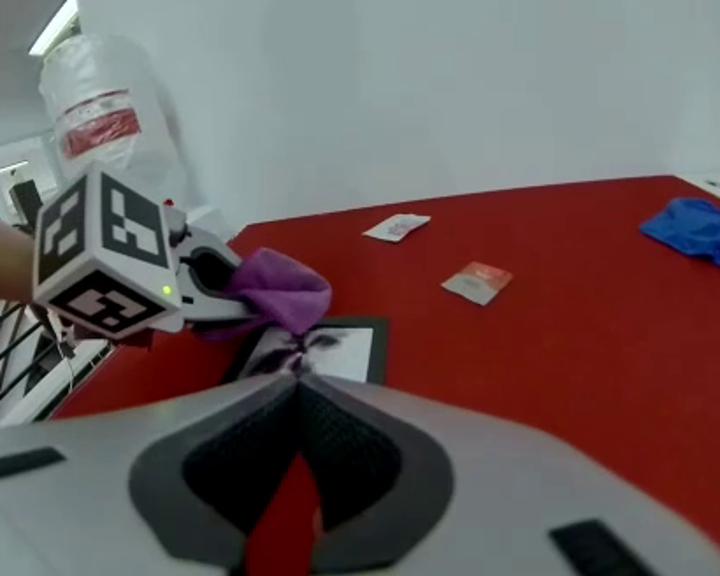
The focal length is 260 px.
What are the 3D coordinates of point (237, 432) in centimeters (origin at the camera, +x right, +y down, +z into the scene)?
(-3.4, 4.5, 7.0)

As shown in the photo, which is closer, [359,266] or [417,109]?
[359,266]

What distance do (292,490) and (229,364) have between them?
0.15 m

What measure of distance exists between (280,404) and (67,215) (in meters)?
0.15

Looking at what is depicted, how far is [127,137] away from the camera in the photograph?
1.086ft

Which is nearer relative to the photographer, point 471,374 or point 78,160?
point 471,374

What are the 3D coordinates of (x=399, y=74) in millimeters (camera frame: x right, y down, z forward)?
(103, -423, 445)

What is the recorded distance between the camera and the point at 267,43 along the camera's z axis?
0.40 meters

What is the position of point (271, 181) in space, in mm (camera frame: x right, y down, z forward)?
(-213, -262, 591)

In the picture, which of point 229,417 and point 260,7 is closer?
point 229,417

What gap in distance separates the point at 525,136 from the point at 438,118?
7.89 inches

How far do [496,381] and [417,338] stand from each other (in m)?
0.09

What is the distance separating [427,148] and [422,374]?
0.48 metres

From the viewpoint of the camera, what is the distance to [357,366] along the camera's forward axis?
24.2cm

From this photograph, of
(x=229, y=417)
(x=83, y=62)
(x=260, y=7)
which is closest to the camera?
(x=229, y=417)

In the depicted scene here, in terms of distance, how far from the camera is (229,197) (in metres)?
0.62

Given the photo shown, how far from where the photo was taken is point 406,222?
0.50 meters

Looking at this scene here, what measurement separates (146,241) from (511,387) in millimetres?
288

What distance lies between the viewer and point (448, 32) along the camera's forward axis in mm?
389

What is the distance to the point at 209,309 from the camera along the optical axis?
0.20m

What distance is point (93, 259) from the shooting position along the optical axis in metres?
0.08

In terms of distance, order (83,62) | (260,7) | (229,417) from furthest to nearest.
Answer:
(260,7)
(83,62)
(229,417)

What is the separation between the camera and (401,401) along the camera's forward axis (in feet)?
0.30
